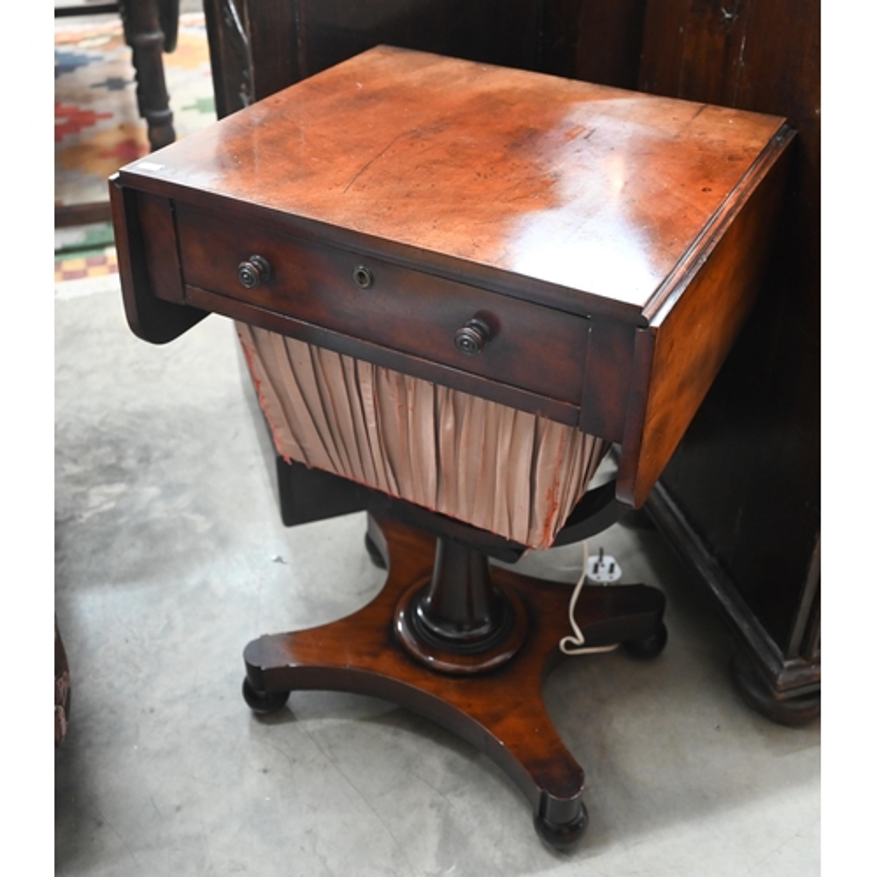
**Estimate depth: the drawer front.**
Roughly 1.62 m from the viewpoint.

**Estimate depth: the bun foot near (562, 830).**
Roughly 1.90 m from the viewpoint.

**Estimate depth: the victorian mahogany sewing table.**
Roughly 1.58 m from the viewpoint.

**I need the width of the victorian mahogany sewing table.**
Around 0.62 m across.

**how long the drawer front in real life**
I'd put the drawer front at 0.41 m.

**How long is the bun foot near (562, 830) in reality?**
I'd say 0.06 m.

